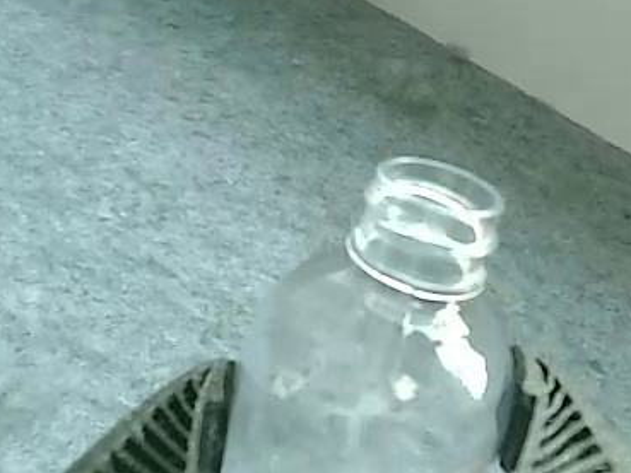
Checking: how far is the surface at (358, 70) from my camera right now? No need to be exact. Answer in a sentence.
The z-distance from the camera to the surface at (358, 70) is 18 inches.
What's the depth of the surface at (69, 192) in this frame? No need to be exact. Answer in a sentence.
In camera coordinates, the surface at (69, 192) has a depth of 12 inches.
Can you tell me whether the surface at (406, 371) or the surface at (628, 321) is closer to the camera? Answer in a sentence.
Between the surface at (628, 321) and the surface at (406, 371), the nearer to the camera turns out to be the surface at (406, 371).
